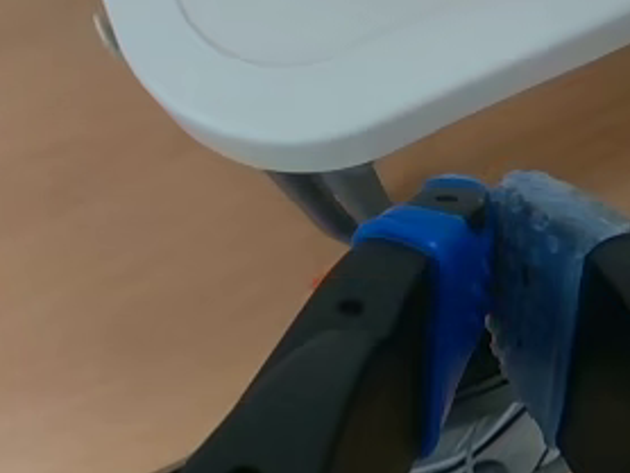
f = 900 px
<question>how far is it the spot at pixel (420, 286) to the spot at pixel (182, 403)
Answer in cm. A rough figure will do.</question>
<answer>roughly 41 cm</answer>
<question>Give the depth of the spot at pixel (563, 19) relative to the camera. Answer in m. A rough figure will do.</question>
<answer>roughly 0.24 m</answer>
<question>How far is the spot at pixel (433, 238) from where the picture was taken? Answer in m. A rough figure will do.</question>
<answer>roughly 0.11 m</answer>
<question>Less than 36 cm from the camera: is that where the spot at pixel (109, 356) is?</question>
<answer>no</answer>
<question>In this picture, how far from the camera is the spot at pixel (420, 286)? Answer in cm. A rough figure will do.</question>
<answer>roughly 10 cm</answer>
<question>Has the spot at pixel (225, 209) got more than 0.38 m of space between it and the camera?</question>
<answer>yes</answer>
